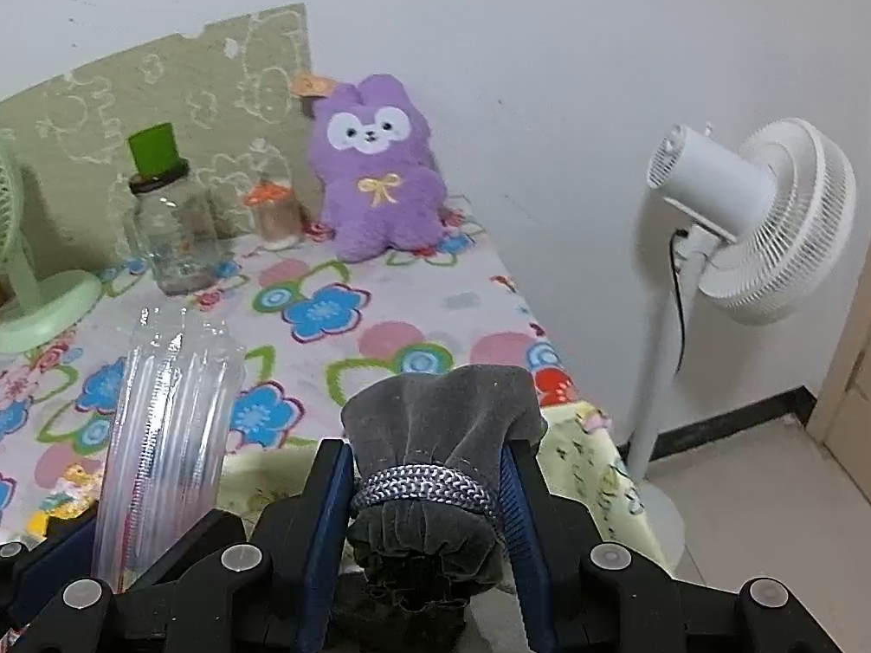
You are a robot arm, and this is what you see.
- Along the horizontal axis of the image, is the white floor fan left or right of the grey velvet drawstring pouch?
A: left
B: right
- B
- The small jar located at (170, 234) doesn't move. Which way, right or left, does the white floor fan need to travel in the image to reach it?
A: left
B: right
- A
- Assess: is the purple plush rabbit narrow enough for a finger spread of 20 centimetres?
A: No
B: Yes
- B
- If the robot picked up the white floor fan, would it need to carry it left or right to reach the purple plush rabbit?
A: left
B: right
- A
